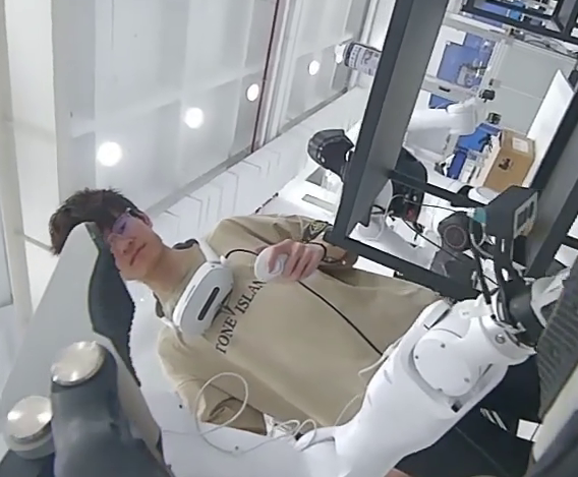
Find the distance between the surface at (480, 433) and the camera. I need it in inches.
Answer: 36 inches
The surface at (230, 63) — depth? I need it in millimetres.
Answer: 5434 millimetres
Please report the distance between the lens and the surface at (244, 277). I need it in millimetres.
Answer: 1100 millimetres
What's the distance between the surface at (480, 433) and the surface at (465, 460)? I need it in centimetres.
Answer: 6 centimetres
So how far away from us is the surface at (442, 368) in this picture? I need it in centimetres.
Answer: 54 centimetres
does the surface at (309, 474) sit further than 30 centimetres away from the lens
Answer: yes
